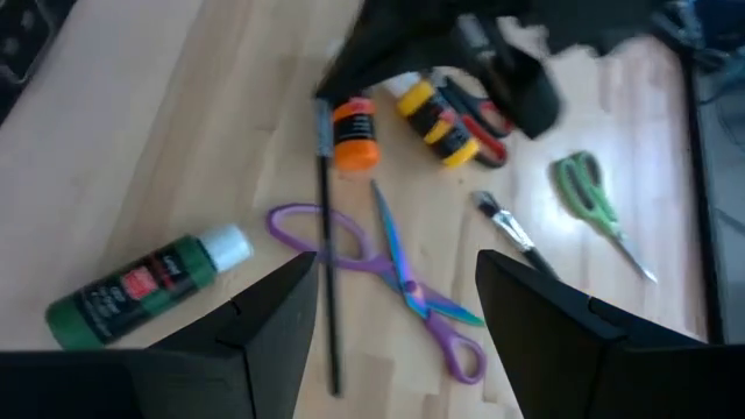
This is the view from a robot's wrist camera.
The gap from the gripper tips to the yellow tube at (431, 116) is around 22.9 centimetres.
